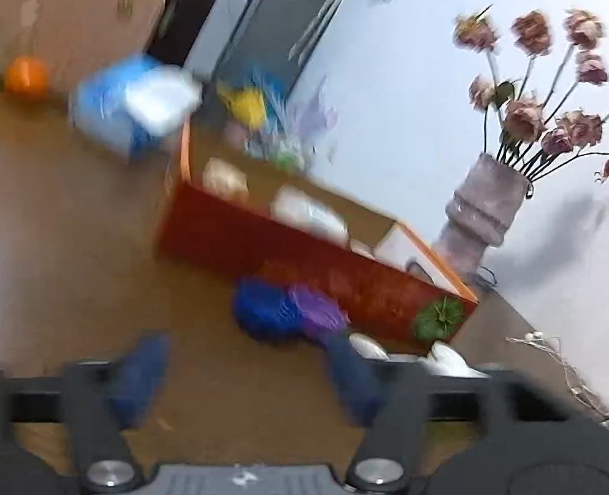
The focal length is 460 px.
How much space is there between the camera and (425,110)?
1.580m

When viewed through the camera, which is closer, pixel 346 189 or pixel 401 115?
pixel 401 115

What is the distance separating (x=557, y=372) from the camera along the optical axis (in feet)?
2.144

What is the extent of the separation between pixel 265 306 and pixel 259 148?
2.197 m

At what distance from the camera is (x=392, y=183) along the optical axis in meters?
1.623

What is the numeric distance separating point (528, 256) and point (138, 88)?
0.873 metres

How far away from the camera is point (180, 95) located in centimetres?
55.3

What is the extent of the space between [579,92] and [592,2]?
0.958 feet

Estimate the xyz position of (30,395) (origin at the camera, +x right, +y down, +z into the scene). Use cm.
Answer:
(-5.5, 3.1, 7.8)

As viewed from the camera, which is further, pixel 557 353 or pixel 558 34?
pixel 558 34

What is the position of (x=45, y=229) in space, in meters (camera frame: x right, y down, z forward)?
(-0.191, -0.012, 0.300)

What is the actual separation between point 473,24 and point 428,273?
1.263 feet

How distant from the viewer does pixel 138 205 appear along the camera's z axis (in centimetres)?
42.7

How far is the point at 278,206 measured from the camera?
0.584 meters

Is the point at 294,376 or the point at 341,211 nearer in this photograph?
the point at 294,376

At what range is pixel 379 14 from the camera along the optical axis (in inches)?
88.45

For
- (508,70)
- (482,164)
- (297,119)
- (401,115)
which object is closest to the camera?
(482,164)

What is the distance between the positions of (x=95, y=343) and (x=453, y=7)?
1.836 metres

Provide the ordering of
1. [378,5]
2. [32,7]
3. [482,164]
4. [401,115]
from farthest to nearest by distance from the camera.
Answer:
[378,5] → [401,115] → [482,164] → [32,7]

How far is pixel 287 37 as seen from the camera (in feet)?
9.894

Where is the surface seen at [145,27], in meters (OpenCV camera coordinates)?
(-0.218, -0.311, 0.566)

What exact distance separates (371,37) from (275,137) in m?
0.762

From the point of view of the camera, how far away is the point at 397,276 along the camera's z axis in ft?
1.372
